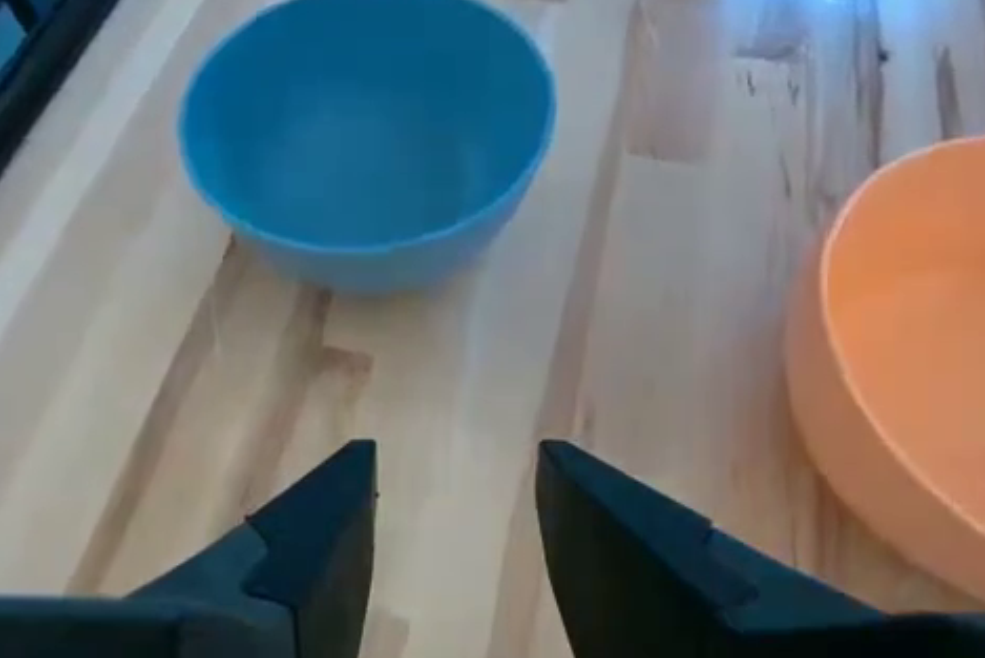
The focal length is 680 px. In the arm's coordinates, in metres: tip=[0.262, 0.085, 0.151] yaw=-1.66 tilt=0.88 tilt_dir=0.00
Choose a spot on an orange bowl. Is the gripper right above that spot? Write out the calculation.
Orange bowl: at (925, 318)
Spot straight below the gripper: (476, 625)
Gap right in the image ~ 0.193 m
Gap up in the image ~ 0.116 m
Image right, in the arm's axes = (cos(yaw), sin(yaw)) = (cos(-1.66), sin(-1.66)) = (-0.089, -0.996)
Image up, in the arm's axes = (-sin(yaw), cos(yaw)) = (0.996, -0.089)
Move = gap right * image right + gap up * image up = 0.193 * (-0.089, -0.996) + 0.116 * (0.996, -0.089) = (0.098, -0.203) m
Goal = tip + move = (0.262, 0.085) + (0.098, -0.203) = (0.360, -0.118) m
Length of the move = sqrt(0.098**2 + (-0.203)**2) = 0.225 m
Lined up (within 0.02 m)? 0.225 >= 0.02, so no
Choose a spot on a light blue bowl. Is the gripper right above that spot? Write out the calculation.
Light blue bowl: at (370, 108)
Spot straight below the gripper: (476, 625)
Gap right in the image ~ -0.038 m
Gap up in the image ~ 0.242 m
Image right, in the arm's axes = (cos(yaw), sin(yaw)) = (cos(-1.66), sin(-1.66)) = (-0.089, -0.996)
Image up, in the arm's axes = (-sin(yaw), cos(yaw)) = (0.996, -0.089)
Move = gap right * image right + gap up * image up = -0.038 * (-0.089, -0.996) + 0.242 * (0.996, -0.089) = (0.244, 0.016) m
Goal = tip + move = (0.262, 0.085) + (0.244, 0.016) = (0.506, 0.101) m
Length of the move = sqrt(0.244**2 + 0.016**2) = 0.245 m
Lined up (within 0.02 m)? 0.245 >= 0.02, so no
